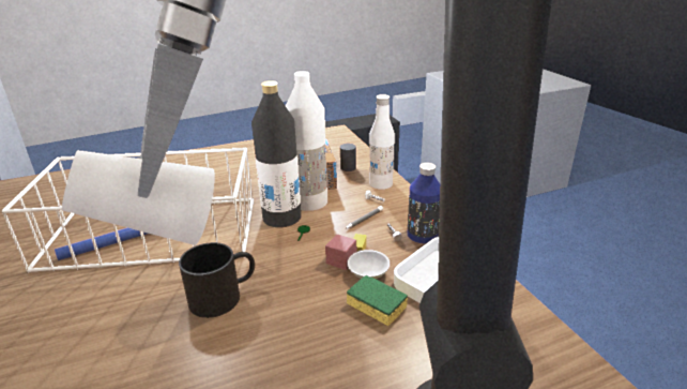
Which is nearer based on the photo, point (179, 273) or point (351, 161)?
point (179, 273)

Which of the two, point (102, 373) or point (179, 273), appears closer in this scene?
point (102, 373)

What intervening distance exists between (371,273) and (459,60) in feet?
1.957

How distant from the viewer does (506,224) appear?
1.363 ft

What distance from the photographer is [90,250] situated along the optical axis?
38.47 inches

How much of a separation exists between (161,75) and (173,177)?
0.304ft

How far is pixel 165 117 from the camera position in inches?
15.23

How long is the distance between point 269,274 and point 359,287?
18.7cm

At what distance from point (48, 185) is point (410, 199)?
943mm

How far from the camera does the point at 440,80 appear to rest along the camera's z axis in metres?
2.584

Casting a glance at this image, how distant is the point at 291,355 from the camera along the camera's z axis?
73.9 cm

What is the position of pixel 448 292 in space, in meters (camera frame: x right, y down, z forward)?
(0.106, 0.097, 0.473)

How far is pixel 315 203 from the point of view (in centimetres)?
110.2

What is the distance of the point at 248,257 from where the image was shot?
2.770ft

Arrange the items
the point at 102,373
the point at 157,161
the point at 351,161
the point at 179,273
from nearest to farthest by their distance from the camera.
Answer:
the point at 157,161 < the point at 102,373 < the point at 179,273 < the point at 351,161

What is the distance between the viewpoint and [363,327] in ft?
2.577

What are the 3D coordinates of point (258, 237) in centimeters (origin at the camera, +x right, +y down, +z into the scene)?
(-18.1, 9.2, 101.8)
